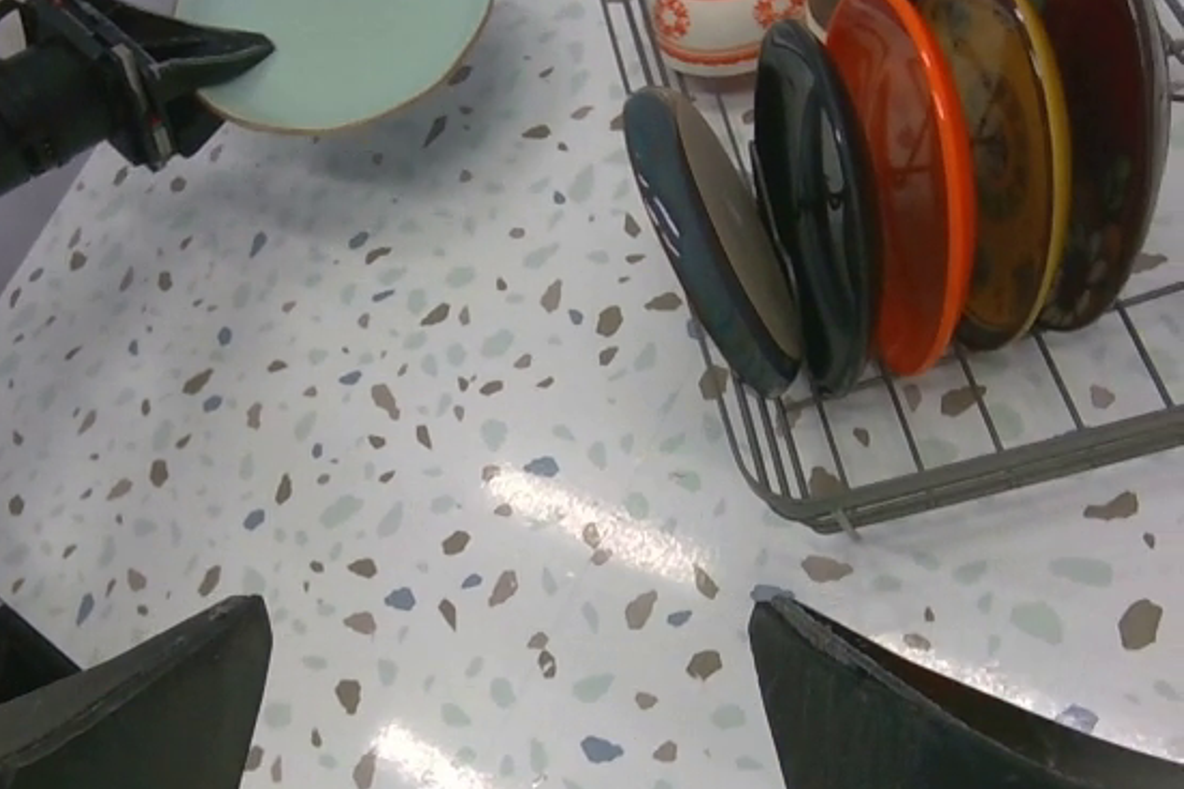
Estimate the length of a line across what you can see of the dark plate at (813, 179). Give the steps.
Physical size: about 13.4 cm
Edge pixels: (780, 24), (858, 377)
Size in the image = sqrt((858 - 780)^2 + (377 - 24)^2) = 362 px
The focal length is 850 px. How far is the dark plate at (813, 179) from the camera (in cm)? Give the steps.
Depth = focal length * physical size / size in the image = 850 * 13.4 / 362 = 31.5 cm
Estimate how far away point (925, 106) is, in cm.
26.9
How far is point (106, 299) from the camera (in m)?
0.647
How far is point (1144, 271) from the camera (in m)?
0.358
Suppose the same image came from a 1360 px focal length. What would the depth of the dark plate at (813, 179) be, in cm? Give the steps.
Depth = focal length * physical size / size in the image = 1360 * 13.4 / 362 = 50.3 cm
